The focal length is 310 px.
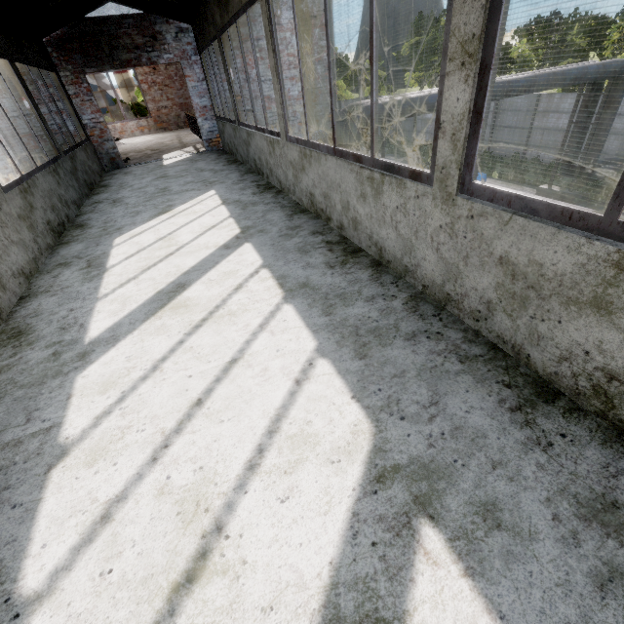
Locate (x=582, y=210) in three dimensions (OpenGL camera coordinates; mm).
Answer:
(1145, 431, -1320)

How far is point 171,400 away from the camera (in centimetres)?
191

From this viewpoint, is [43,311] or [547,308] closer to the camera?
[547,308]

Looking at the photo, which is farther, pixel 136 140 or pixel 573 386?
pixel 136 140

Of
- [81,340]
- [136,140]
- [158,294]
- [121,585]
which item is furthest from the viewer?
[136,140]

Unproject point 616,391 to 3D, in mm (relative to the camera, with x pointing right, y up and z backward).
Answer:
(1364, -356, -1396)

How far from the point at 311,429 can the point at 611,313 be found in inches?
56.9

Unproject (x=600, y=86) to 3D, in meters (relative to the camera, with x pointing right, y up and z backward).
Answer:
(11.71, 9.17, -12.68)

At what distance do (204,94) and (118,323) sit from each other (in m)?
9.06

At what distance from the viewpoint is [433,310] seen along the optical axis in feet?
7.55

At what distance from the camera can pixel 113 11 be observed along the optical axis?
7480 millimetres

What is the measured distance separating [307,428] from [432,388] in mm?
734

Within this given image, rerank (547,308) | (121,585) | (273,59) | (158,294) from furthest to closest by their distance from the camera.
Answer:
1. (273,59)
2. (158,294)
3. (547,308)
4. (121,585)

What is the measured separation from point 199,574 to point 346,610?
0.57 metres

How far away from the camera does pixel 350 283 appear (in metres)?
2.73

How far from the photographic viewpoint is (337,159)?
10.2 feet

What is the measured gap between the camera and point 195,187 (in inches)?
243

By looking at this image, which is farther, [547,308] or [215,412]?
[215,412]

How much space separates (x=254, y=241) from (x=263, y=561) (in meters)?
3.12

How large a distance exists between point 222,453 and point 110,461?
601 millimetres

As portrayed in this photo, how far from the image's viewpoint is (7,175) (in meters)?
8.12

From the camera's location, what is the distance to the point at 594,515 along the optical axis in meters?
1.21

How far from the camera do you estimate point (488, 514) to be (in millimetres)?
1250
